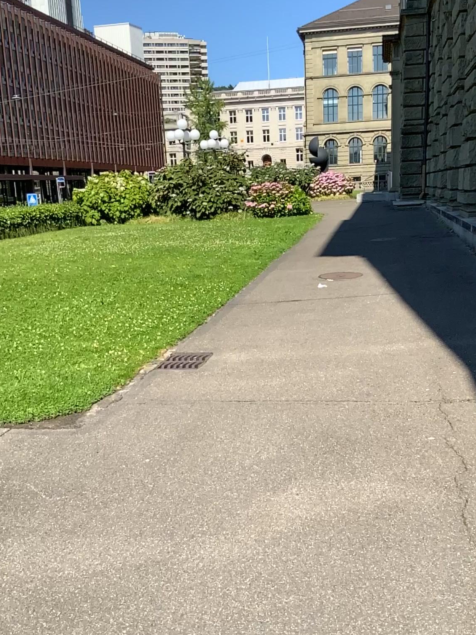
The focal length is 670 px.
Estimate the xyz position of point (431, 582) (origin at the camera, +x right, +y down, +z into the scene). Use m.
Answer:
(0.71, 0.97, 2.39)

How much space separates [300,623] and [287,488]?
1.04 metres

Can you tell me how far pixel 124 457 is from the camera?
12.4ft

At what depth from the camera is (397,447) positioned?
3621 mm

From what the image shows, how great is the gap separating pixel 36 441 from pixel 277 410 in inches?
59.9

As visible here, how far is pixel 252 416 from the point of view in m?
4.25

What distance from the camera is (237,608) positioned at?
2347mm

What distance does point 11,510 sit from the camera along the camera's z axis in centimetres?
323

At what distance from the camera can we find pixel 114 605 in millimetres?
2423

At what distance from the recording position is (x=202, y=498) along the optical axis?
3.22m

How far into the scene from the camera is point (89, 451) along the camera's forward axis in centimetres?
390

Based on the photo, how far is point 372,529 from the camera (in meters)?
2.80

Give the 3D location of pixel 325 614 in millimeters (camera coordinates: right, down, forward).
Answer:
(299, 1023, 2268)

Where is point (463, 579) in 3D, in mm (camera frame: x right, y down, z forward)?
(822, 959, 2395)
